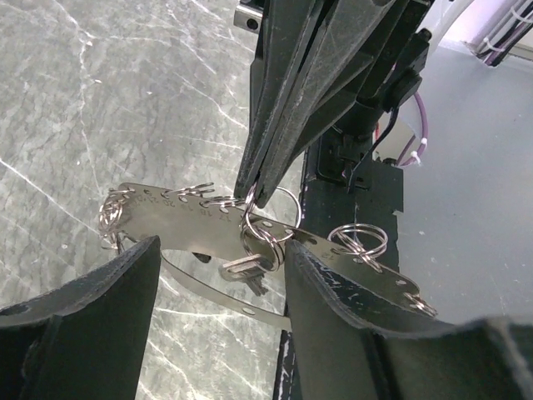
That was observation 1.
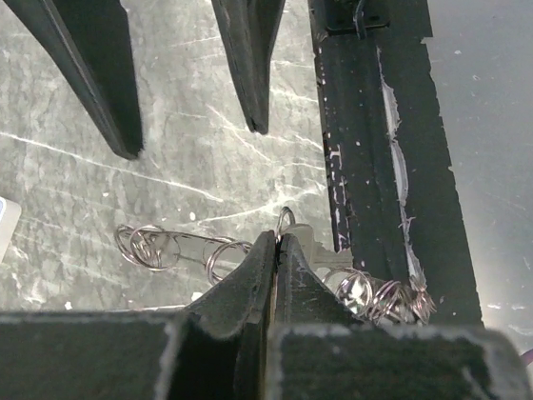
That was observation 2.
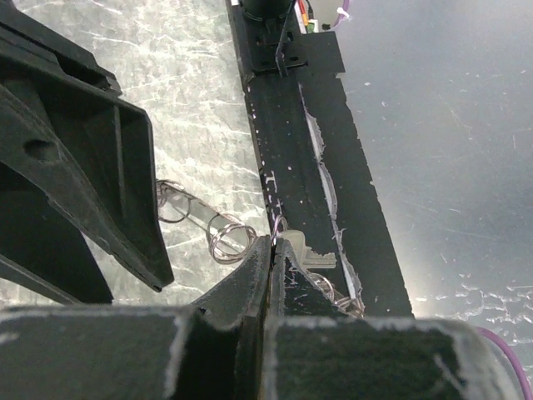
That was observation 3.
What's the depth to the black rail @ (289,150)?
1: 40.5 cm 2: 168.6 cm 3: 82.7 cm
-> 1: 40.5 cm
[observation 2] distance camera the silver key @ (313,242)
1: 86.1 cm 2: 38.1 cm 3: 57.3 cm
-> 2: 38.1 cm
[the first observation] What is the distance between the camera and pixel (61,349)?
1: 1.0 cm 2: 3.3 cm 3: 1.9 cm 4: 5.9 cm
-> 4: 5.9 cm
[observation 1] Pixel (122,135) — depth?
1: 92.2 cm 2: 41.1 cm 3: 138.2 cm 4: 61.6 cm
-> 2: 41.1 cm
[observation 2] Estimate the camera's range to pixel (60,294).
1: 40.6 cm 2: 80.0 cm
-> 1: 40.6 cm
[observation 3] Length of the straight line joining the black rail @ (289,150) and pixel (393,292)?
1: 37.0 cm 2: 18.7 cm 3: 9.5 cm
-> 2: 18.7 cm
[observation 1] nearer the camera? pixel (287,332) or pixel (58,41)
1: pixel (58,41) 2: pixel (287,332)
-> 2: pixel (287,332)
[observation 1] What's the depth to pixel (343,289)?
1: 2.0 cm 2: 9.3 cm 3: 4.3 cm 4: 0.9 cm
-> 2: 9.3 cm
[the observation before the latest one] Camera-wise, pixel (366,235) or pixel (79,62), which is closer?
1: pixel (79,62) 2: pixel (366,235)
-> 1: pixel (79,62)
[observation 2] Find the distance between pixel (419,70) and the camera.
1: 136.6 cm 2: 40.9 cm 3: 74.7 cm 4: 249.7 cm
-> 2: 40.9 cm
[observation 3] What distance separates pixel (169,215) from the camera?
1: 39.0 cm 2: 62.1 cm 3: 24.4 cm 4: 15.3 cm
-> 1: 39.0 cm
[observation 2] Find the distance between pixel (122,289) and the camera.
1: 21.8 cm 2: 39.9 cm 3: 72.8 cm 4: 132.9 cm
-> 2: 39.9 cm
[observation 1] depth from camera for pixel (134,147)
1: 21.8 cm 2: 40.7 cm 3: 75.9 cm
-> 2: 40.7 cm
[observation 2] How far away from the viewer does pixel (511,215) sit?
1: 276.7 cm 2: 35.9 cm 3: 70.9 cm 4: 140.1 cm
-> 2: 35.9 cm
